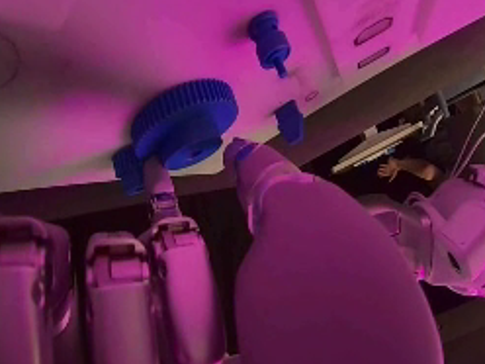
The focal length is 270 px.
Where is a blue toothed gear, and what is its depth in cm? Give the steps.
Position in the image: (186, 124)
Endpoints: (133, 142), (237, 107)
Apparent size = √((237 − 133)² + (142 − 107)²) = 110 px
True size ≈ 5.9 cm
Distance from the camera = focal length × true size ÷ apparent size = 270 × 5.9 ÷ 110 = 14.5 cm
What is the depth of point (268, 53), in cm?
9.9
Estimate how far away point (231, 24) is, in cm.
9.9
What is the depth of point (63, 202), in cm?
19.2
